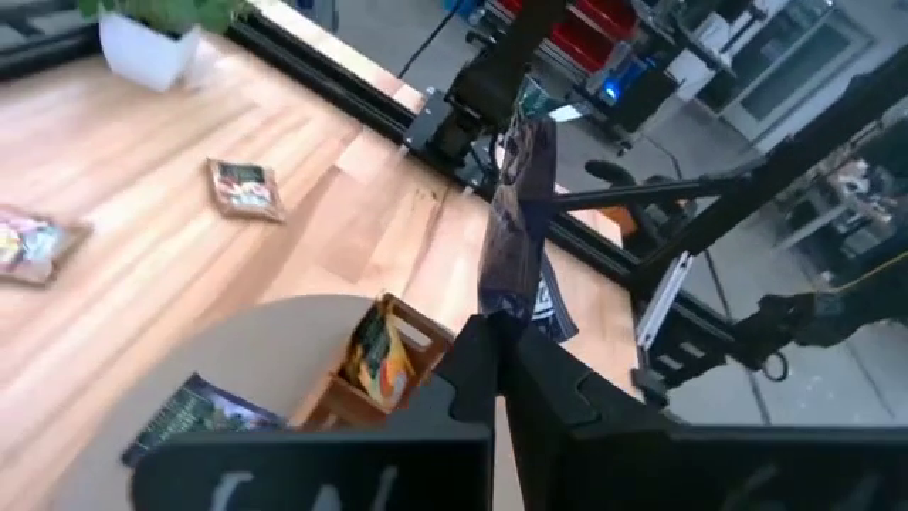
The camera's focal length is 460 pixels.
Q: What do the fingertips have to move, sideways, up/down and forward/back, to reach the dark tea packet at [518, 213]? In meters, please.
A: Right: 0.003m / up: 0.030m / forward: 0.002m
